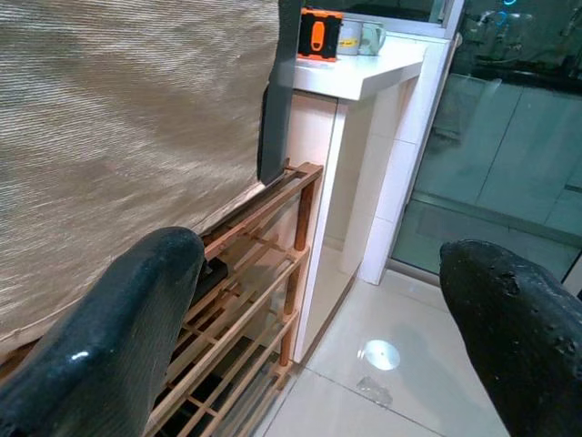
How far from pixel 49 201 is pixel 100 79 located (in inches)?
3.33

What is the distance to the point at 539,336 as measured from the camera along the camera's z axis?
0.063 m

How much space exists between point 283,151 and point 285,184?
0.221ft

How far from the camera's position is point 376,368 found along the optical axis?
1013 mm

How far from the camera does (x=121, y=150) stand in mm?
266

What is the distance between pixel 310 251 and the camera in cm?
76.5

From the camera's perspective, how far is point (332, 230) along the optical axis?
79.0 cm

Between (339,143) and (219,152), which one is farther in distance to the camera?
(339,143)

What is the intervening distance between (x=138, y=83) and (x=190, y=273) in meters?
0.215

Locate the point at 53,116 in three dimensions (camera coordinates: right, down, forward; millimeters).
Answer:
(-141, -58, 217)

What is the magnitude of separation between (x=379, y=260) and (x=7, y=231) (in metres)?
1.167

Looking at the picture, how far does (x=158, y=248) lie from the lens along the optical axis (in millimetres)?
77

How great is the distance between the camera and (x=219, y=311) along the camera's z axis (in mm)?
603

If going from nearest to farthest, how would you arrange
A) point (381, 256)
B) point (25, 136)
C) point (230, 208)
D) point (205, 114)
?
point (25, 136), point (205, 114), point (230, 208), point (381, 256)

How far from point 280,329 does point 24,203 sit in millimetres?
663

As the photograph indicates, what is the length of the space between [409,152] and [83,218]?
976 millimetres

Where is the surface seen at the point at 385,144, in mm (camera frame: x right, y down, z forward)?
(257, -186, 975)

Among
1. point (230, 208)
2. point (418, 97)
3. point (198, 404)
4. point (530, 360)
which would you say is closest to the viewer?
point (530, 360)

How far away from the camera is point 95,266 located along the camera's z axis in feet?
0.919

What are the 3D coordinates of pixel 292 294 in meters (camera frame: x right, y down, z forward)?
(0.007, 0.177, 0.798)

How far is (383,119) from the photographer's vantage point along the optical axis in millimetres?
872

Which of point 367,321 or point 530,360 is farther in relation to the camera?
point 367,321

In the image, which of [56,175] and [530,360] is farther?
[56,175]
